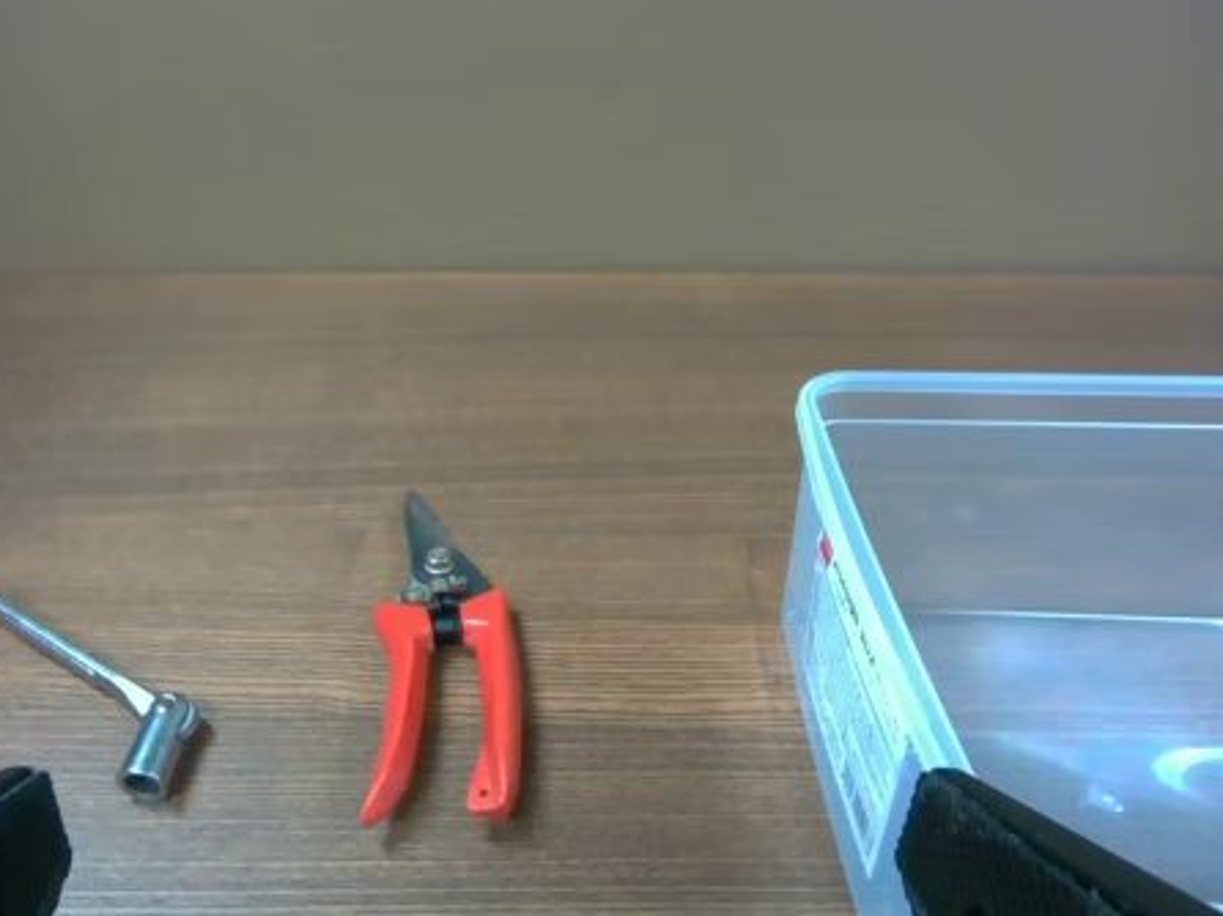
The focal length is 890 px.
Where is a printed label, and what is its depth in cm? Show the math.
Pixel: (856, 703)
Edges: (822, 535), (881, 831)
Span in the image = √((881 - 822)² + (831 - 535)²) = 302 px
Real span ≈ 7.6 cm
Distance from the camera = focal length · real span / span in the image = 890 · 7.6 / 302 = 22.4 cm
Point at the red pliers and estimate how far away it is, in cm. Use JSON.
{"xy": [453, 612], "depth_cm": 33.8}
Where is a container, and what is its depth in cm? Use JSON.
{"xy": [1076, 615], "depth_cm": 33.4}
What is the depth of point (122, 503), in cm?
41.8
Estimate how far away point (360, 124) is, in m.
0.573
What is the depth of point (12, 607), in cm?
36.2
